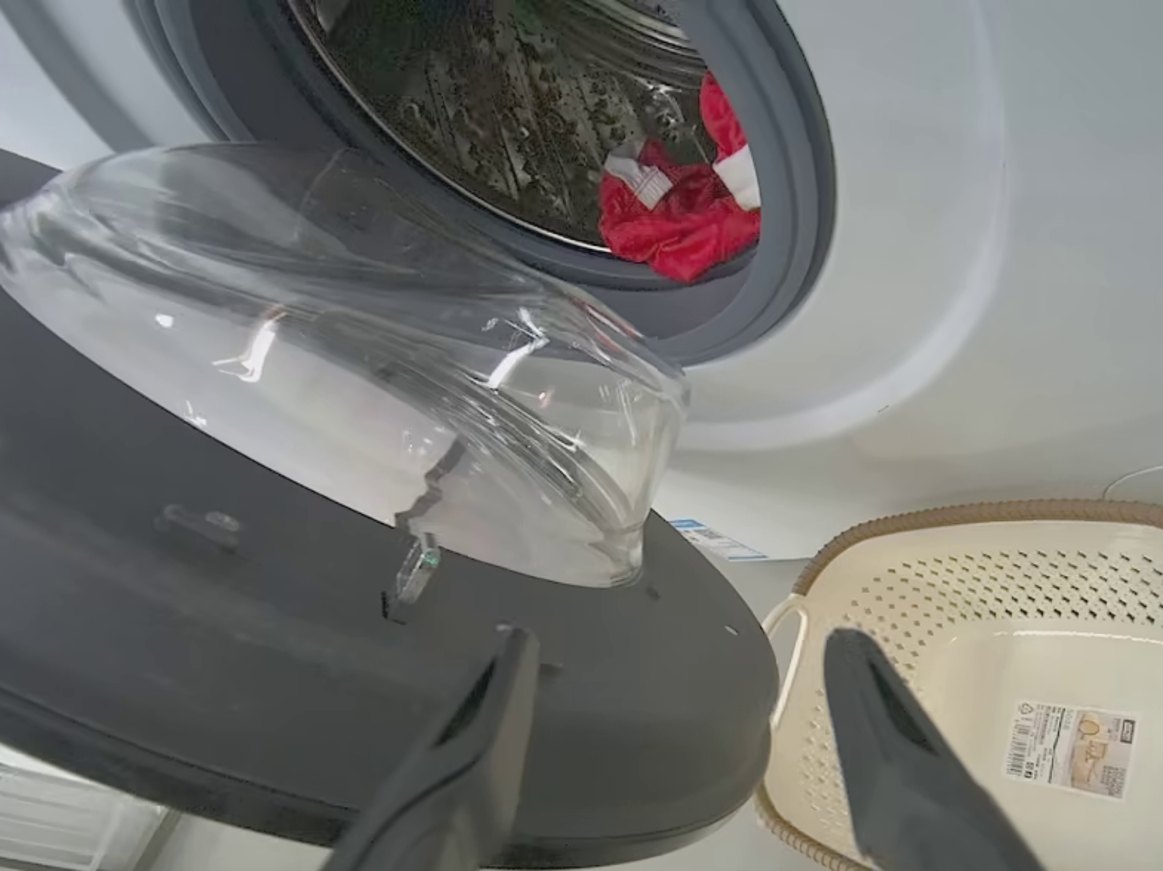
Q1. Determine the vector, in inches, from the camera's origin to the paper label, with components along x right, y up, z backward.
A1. (11.2, -5.7, -19.7)

